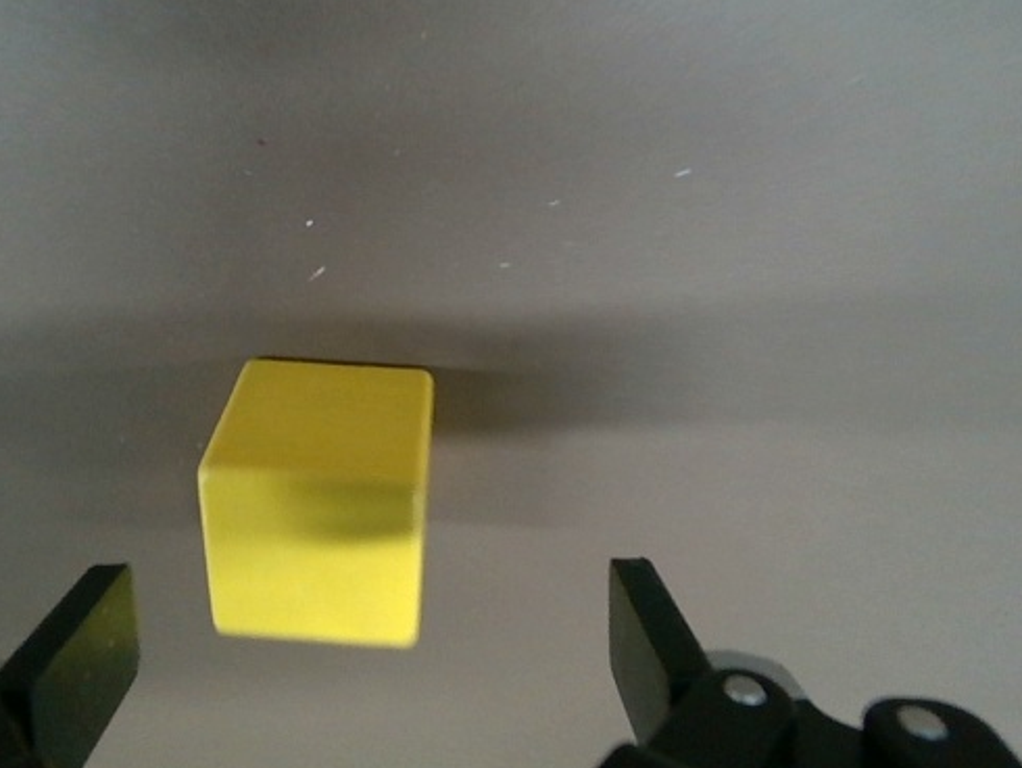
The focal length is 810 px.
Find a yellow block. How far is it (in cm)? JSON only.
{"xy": [311, 470], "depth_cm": 18.3}
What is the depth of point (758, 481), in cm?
23.1
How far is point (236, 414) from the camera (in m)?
0.201
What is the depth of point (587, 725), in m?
0.277
